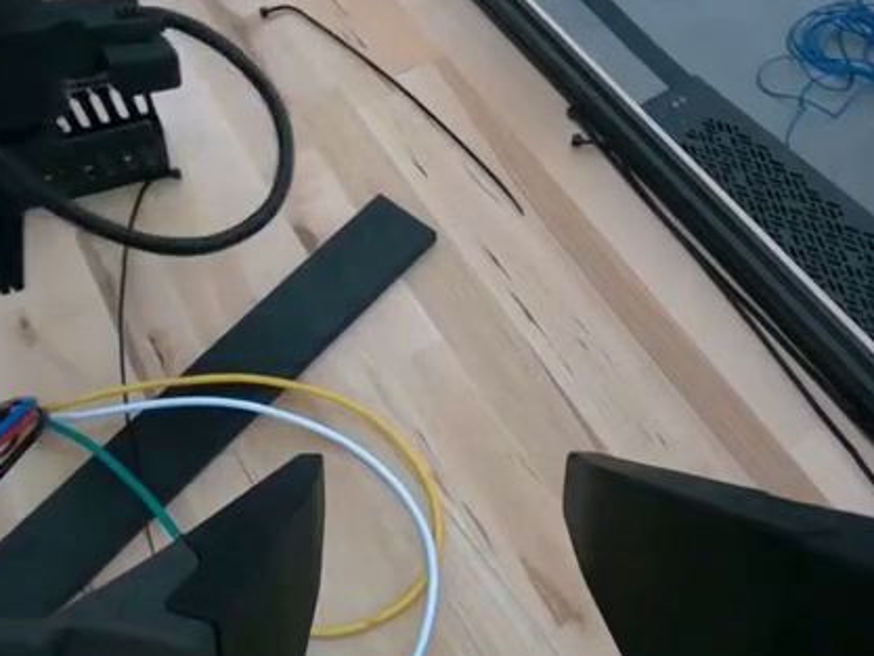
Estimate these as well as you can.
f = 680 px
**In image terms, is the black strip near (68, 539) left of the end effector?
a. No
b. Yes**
b

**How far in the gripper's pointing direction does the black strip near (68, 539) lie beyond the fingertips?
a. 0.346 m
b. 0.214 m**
b

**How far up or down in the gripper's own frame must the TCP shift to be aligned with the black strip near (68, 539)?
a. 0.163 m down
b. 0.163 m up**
a

